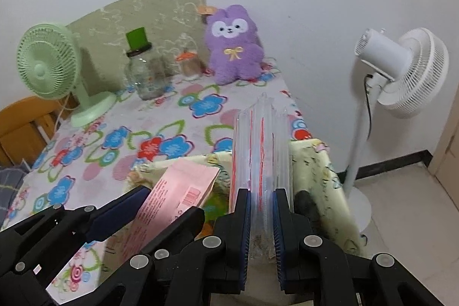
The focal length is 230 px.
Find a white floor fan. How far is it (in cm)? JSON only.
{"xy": [410, 66], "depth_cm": 51.3}
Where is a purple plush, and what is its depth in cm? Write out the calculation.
Position in the image: (235, 53)
Edges: (208, 48), (257, 39)
Size in the image = √((257 - 208)² + (48 - 39)²) = 50 px
True size ≈ 12.3 cm
Distance = focal length × true size / size in the image = 230 × 12.3 / 50 = 56.6 cm
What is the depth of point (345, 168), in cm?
103.8
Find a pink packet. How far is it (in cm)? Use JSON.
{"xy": [185, 185], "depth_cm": 14.6}
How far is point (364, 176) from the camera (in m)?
1.138
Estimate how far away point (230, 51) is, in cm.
52.5
